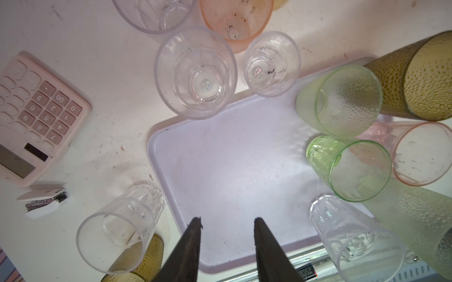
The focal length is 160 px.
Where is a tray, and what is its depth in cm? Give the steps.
Pixel: (234, 172)
Opposite edges: (236, 101), (291, 251)
Span in pixels = sqrt((291 - 236)**2 + (251 - 101)**2) = 160 px
True span ~ 27.1 cm
Distance from the camera = focal length * true span / span in pixels = 160 * 27.1 / 160 = 27.1 cm
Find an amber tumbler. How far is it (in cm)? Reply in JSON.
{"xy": [413, 72], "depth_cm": 14.8}
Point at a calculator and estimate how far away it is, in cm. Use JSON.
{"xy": [44, 113], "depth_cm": 23.2}
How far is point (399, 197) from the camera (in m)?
0.213
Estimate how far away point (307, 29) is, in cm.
23.0
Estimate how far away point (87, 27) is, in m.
0.228
